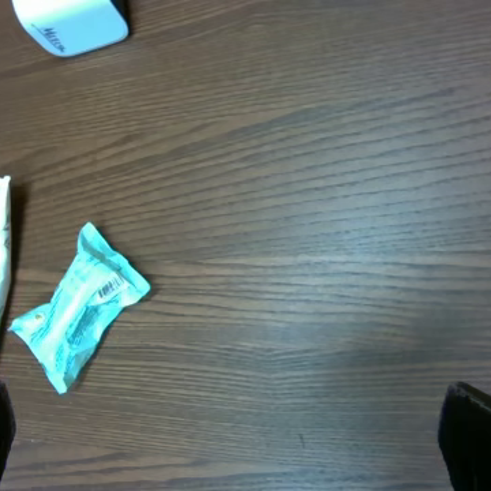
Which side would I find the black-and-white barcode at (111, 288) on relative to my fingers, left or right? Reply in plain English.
In the photo, the black-and-white barcode at (111, 288) is found to the left of the gripper.
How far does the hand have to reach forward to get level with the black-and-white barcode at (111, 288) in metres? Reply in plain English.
For the fingertips to be even with the black-and-white barcode at (111, 288), the arm must advance 0.249 metres.
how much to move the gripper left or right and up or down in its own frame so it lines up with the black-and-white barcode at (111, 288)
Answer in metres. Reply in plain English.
The sideways and vertical offset from the gripper's axis to the black-and-white barcode at (111, 288) is 0.096 metres left and 0.117 metres down.
